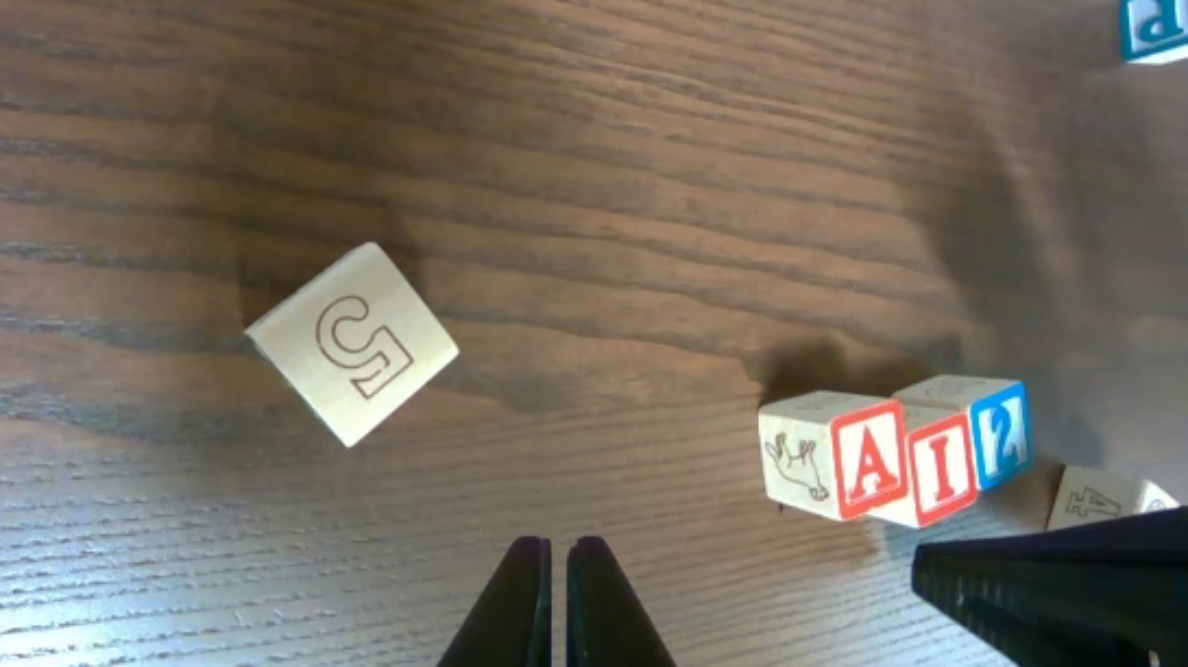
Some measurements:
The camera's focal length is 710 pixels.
To grasp the block at x=354, y=338, the gripper must open about 1.2 in.
